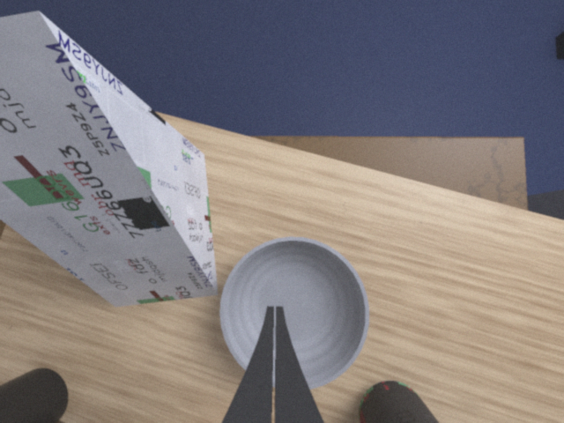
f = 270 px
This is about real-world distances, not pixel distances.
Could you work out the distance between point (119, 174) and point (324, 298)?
approx. 176 mm

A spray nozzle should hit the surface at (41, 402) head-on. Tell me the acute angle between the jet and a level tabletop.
approx. 2°

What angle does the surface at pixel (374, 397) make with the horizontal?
approx. 90°

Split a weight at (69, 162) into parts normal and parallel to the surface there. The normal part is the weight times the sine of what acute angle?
approx. 39°

